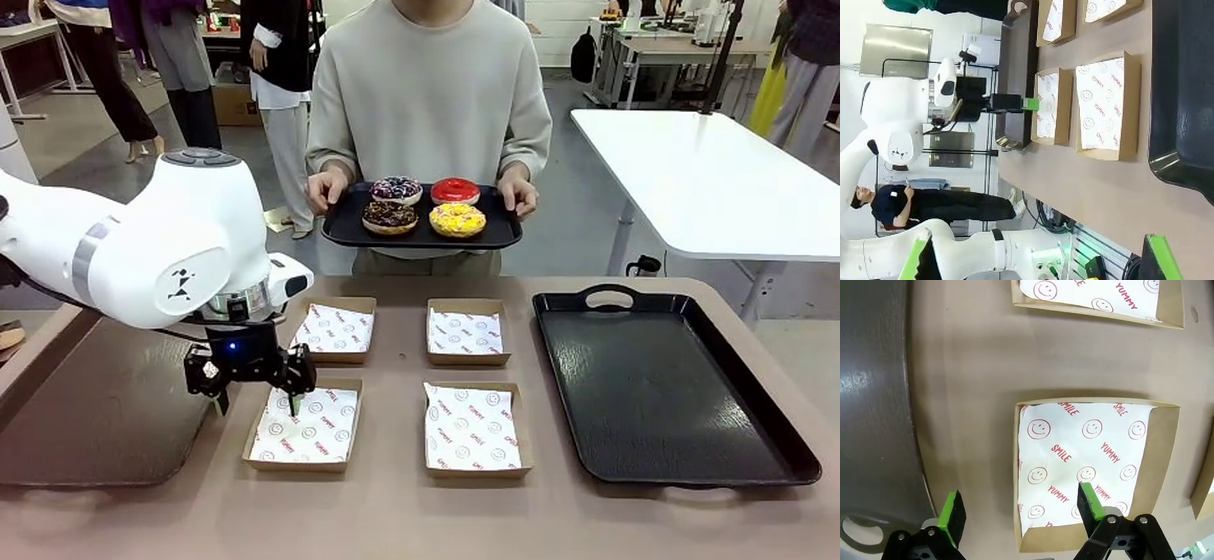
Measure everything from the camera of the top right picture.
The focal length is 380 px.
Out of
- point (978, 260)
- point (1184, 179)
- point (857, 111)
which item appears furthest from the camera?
point (857, 111)

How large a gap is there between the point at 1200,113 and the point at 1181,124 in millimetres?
30

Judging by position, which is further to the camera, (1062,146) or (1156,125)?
(1062,146)

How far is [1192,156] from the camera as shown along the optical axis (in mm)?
375

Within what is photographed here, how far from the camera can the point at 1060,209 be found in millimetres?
705

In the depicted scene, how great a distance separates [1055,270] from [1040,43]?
1.921 feet

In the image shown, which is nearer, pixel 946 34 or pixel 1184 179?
pixel 1184 179

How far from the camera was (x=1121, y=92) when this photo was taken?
48.1 centimetres

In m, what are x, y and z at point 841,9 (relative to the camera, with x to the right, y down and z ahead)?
(-2.097, -1.461, 3.777)

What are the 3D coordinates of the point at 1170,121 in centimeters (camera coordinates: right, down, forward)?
(16.0, -2.1, 40.4)

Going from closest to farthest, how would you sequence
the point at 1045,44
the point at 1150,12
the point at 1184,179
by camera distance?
the point at 1184,179, the point at 1150,12, the point at 1045,44

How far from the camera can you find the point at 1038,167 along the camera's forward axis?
833 mm

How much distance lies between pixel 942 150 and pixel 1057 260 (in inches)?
135.46

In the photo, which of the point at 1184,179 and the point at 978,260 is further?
the point at 978,260

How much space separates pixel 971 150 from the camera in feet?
14.256

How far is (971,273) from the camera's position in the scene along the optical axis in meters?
0.951

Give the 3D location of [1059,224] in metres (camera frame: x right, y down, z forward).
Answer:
(0.086, 0.225, 0.988)

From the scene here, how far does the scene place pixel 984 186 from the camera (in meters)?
4.413

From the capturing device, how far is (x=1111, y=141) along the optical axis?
1.652 feet

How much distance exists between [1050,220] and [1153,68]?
2.244 feet

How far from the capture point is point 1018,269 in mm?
999

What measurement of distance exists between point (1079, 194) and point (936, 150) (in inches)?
148.60

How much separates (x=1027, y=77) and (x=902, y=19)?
3.631 m
